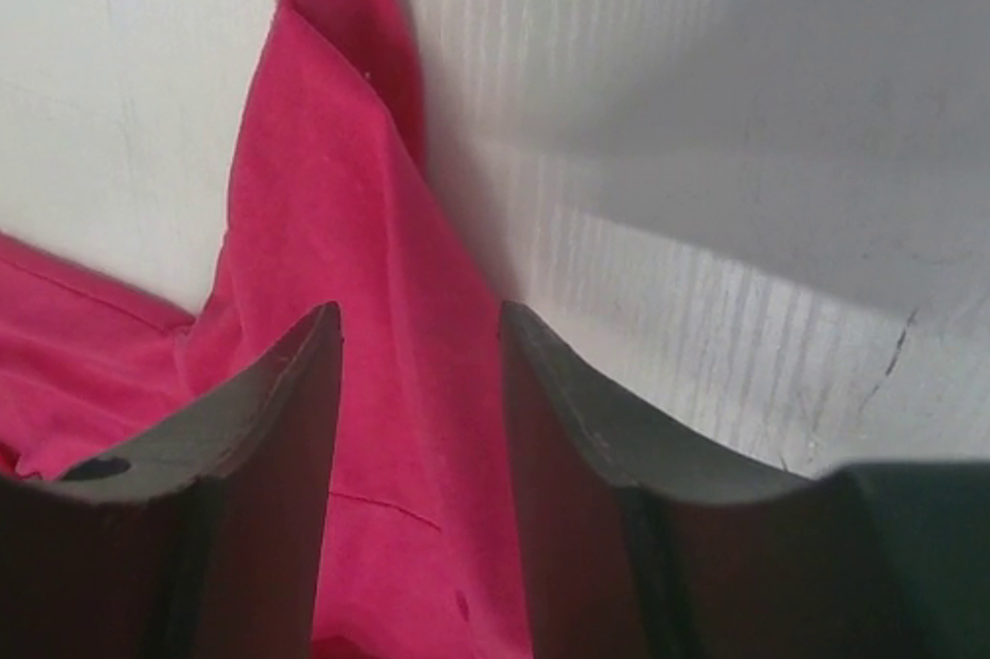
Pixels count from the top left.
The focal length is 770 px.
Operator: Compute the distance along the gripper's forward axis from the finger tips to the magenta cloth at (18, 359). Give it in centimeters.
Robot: Roughly 10.8 cm ahead of the tips.
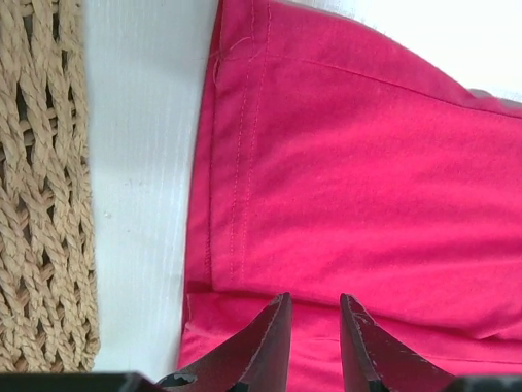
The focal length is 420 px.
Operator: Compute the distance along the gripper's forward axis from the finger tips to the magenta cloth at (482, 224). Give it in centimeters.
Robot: Roughly 8.5 cm ahead of the tips.
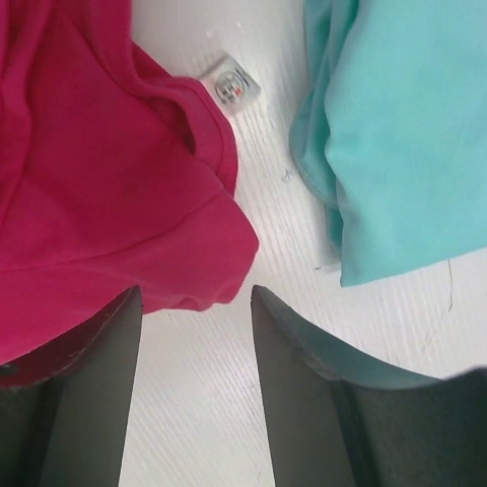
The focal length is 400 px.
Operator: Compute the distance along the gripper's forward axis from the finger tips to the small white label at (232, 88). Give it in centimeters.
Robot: Roughly 11.4 cm ahead of the tips.
